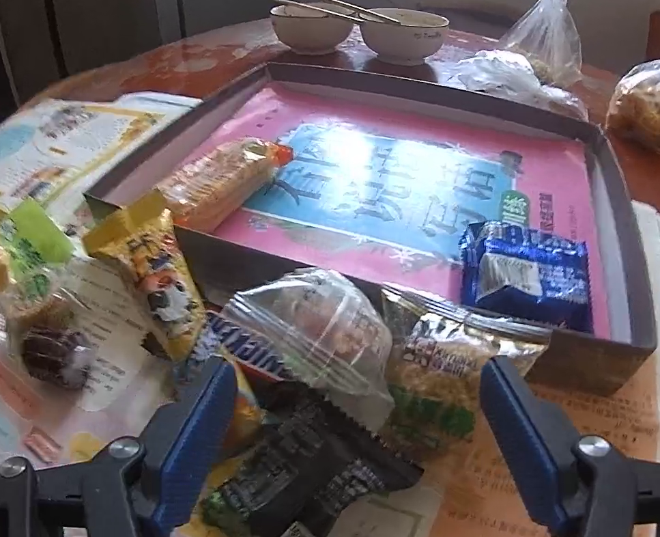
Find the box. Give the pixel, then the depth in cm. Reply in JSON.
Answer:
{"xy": [630, 240], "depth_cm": 19.0}

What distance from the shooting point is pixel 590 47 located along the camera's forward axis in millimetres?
978

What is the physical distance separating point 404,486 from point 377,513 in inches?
0.91

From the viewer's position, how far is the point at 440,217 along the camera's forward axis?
0.238 metres

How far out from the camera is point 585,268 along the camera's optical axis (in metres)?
0.174

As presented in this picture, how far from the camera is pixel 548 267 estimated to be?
0.571 ft

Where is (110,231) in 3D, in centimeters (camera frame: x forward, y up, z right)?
(15.4, 1.4, -9.0)

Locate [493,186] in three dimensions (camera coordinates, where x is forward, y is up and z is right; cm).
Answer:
(26.1, 5.5, 10.9)

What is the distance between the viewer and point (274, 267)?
0.587ft

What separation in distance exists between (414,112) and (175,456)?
32.6cm

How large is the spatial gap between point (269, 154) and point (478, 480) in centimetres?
21.1

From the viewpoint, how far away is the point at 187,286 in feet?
0.508

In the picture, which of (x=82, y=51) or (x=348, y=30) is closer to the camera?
(x=348, y=30)

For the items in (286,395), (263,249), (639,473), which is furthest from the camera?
(263,249)

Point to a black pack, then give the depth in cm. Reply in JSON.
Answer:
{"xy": [311, 491], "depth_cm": 12.0}

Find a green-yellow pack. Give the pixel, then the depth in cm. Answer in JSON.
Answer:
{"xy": [440, 376], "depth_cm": 13.4}

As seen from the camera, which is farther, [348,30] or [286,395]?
[348,30]

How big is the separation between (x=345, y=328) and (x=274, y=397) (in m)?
0.049

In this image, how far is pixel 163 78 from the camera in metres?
0.459

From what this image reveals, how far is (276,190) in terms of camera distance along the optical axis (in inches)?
10.24

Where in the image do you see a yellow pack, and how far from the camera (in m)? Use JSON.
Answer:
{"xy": [154, 272], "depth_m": 0.147}

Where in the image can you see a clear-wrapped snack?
(324, 328)
